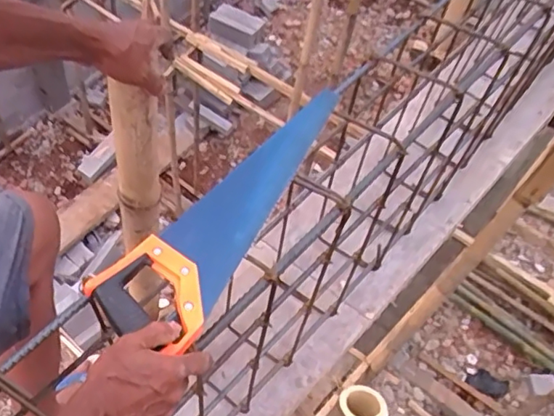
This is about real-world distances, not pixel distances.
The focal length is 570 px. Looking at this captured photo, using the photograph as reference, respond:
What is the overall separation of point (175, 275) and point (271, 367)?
56.9 centimetres

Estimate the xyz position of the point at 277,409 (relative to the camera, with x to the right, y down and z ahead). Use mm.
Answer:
(2, 375, 1048)

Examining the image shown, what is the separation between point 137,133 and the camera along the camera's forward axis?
0.738m

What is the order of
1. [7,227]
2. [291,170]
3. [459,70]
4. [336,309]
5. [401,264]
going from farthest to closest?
[459,70] → [401,264] → [336,309] → [291,170] → [7,227]

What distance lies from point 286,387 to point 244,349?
0.350ft

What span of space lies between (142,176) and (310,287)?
1.688 ft

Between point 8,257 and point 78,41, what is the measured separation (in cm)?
24.2

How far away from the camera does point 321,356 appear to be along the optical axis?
1.114 meters

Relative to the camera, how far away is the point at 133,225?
0.907 meters

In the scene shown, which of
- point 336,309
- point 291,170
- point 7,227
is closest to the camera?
point 7,227

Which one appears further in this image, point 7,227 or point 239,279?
point 239,279

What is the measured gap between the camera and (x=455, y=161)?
147.6 cm

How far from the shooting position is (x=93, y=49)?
59.6 cm

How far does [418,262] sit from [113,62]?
2.876 ft

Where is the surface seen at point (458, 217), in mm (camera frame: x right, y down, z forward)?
(389, 28, 1354)

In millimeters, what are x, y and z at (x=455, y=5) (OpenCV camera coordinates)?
(308, -352, 1159)

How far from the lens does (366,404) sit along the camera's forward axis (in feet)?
2.884

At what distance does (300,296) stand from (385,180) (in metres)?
0.394

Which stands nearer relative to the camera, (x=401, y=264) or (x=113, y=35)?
(x=113, y=35)

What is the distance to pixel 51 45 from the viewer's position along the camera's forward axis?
1.770 ft

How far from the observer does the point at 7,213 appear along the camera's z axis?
0.636 metres

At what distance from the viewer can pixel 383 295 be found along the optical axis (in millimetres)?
1230

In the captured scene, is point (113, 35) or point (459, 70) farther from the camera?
point (459, 70)
